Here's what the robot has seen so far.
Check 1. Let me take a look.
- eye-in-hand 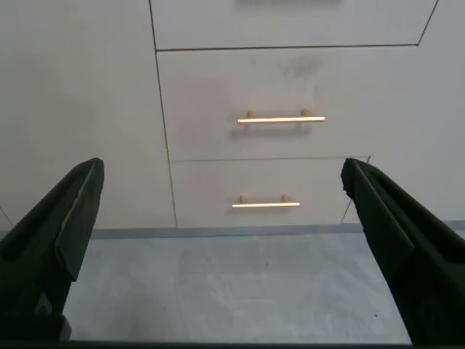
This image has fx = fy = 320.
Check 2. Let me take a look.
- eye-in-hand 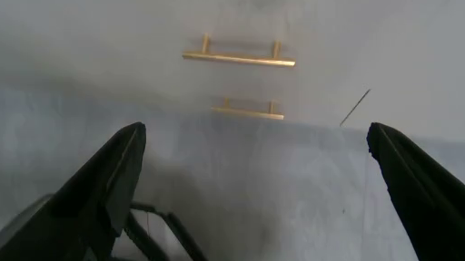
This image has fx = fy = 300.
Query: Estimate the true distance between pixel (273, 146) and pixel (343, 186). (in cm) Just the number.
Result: 18.8
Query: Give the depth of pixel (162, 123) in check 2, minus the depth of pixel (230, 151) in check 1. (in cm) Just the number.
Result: 16.9
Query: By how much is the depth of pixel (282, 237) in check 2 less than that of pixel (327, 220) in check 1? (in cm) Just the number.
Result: 10.5
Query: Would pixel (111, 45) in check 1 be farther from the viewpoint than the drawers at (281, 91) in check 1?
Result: no
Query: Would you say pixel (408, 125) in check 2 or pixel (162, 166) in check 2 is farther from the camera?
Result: pixel (162, 166) in check 2
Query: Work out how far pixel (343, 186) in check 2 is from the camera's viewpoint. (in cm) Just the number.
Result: 68.2
